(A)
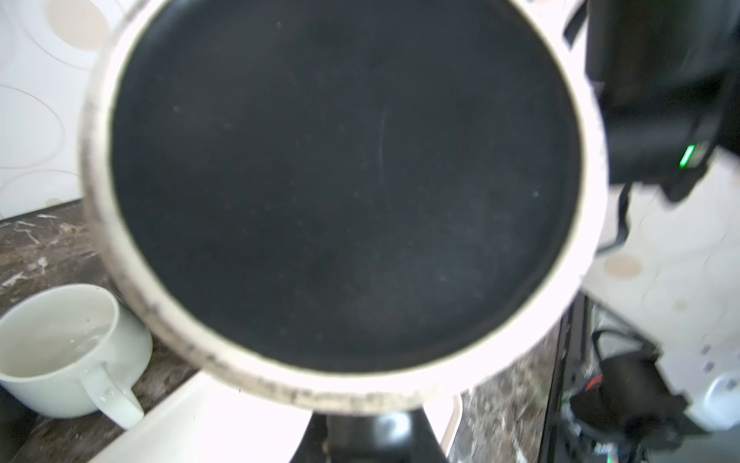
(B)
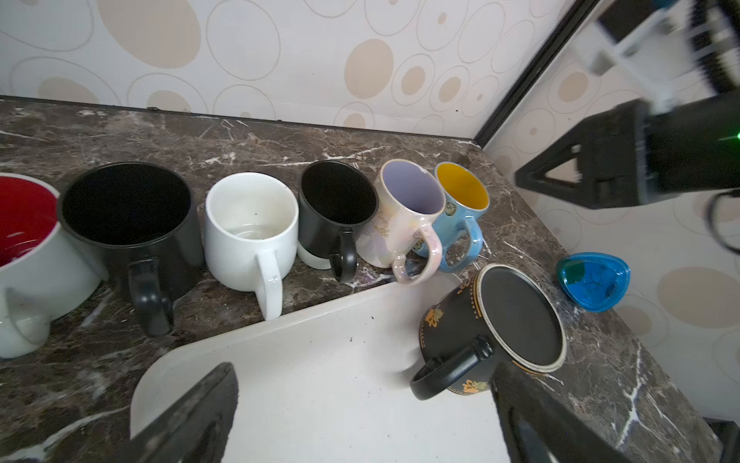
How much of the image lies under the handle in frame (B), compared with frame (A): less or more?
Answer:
more
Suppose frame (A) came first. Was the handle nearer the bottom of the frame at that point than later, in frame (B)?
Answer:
yes
